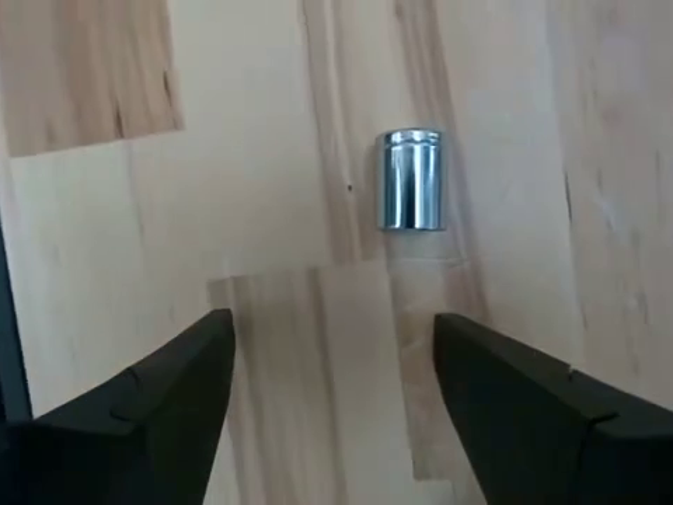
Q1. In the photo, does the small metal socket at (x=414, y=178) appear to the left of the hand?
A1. No

